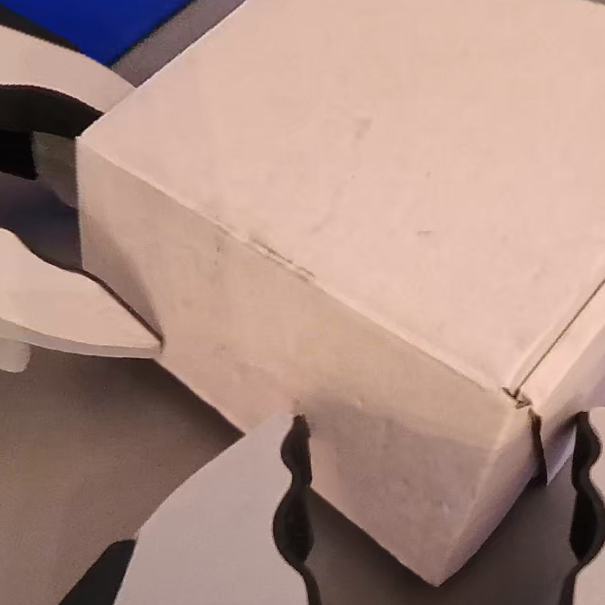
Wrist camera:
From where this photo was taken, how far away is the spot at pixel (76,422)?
It's 22.4cm away.
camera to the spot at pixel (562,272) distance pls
About 11.7cm from the camera.
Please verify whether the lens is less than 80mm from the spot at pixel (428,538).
no
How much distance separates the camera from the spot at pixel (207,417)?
Somewhere near 20.3cm.
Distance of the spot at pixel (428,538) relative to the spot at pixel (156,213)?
Looks like 10.8cm.
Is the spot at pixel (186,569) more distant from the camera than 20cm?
no
